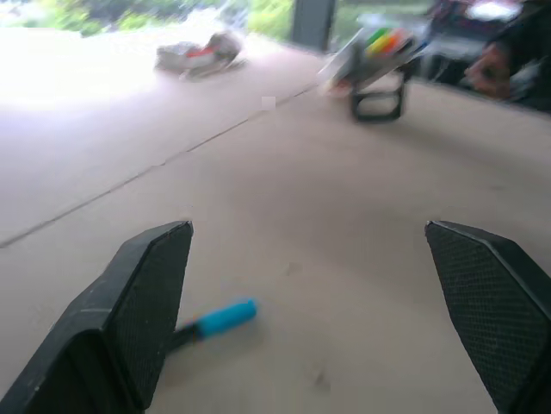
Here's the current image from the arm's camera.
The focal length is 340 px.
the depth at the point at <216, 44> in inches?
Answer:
Approximately 22.0 inches.
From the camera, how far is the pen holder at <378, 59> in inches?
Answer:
Looks like 15.9 inches.
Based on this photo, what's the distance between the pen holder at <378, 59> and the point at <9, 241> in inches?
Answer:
15.9 inches
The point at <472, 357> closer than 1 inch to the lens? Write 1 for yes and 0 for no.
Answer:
0
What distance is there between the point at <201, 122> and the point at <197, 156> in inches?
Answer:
Roughly 3.3 inches in a straight line.
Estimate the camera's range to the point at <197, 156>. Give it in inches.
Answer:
It's about 13.3 inches away.
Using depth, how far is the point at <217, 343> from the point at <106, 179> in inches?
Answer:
Estimated: 7.4 inches.
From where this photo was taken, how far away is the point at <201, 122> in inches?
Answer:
Somewhere near 15.9 inches.
